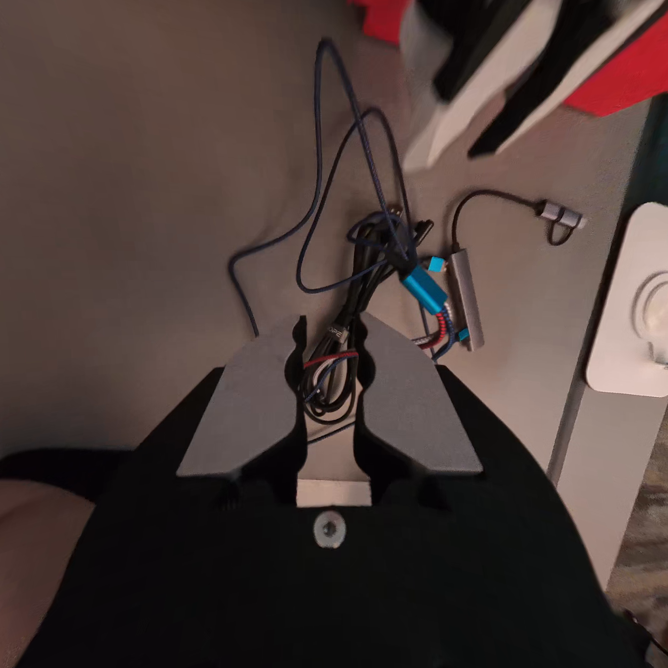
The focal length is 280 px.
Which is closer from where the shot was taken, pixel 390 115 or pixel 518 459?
pixel 518 459

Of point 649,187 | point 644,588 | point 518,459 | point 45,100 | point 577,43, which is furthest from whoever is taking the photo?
point 644,588

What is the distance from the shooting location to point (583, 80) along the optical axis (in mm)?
143

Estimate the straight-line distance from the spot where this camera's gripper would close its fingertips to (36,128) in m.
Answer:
0.26

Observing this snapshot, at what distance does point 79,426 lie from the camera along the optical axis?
0.770ft

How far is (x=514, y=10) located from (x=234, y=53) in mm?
216

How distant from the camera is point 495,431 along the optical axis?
0.237ft

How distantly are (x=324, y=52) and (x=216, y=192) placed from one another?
0.14m

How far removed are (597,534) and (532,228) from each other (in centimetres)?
44.5

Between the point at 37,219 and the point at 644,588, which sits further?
the point at 644,588

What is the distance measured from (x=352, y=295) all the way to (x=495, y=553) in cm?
21.4

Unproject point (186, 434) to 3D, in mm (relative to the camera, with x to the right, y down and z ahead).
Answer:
(-38, 26, 72)

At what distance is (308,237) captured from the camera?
0.25m

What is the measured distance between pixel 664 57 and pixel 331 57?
25.1 centimetres

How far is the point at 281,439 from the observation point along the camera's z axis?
0.07 meters

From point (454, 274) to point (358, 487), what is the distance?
0.24 metres

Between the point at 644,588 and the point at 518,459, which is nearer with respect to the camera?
the point at 518,459

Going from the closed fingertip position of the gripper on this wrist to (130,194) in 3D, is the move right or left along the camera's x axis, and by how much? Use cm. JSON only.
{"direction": "left", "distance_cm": 15.6}

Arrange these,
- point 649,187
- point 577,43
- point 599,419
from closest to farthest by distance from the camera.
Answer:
point 577,43, point 649,187, point 599,419

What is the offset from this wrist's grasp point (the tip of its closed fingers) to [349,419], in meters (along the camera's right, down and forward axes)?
(0.017, 0.095, 0.144)

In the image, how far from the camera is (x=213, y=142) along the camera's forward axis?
0.22 m

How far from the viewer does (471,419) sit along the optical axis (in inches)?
2.98

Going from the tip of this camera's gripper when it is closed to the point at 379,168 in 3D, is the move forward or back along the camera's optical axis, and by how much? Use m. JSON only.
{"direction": "forward", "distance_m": 0.109}

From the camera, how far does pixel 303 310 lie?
0.854 feet

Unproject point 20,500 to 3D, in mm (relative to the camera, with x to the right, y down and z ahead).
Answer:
(-223, 118, 199)

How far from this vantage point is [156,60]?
0.21 meters

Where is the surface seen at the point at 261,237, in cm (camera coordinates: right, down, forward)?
(-6.2, -8.4, 24.3)
